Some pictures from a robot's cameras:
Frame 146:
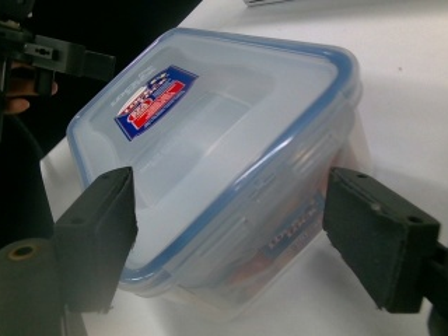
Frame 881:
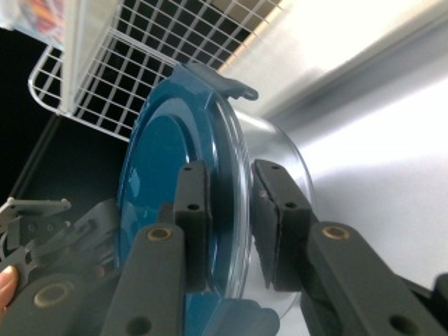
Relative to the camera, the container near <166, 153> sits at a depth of 19 cm.
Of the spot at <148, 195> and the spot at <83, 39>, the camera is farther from the spot at <83, 39>.
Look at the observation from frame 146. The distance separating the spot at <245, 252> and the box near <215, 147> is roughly 4 cm.
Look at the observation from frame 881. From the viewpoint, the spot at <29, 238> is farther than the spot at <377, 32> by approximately 7 cm.
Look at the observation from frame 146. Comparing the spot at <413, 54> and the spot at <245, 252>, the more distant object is the spot at <413, 54>.
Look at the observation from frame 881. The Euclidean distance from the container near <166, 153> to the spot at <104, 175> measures 128 cm.
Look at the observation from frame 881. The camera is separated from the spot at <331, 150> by 21 cm.
